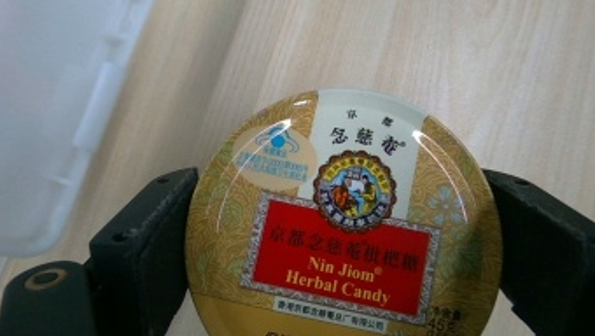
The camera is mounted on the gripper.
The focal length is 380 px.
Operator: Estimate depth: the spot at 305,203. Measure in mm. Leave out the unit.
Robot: 75
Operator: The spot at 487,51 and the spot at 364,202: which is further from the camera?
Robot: spot at 487,51
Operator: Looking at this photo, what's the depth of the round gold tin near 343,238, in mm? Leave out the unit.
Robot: 74
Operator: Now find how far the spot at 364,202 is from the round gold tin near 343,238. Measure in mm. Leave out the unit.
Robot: 8
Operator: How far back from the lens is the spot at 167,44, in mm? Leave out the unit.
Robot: 146
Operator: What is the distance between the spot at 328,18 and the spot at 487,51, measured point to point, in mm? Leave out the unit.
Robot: 65
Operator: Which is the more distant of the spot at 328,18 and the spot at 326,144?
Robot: spot at 328,18
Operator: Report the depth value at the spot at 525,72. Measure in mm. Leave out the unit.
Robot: 150
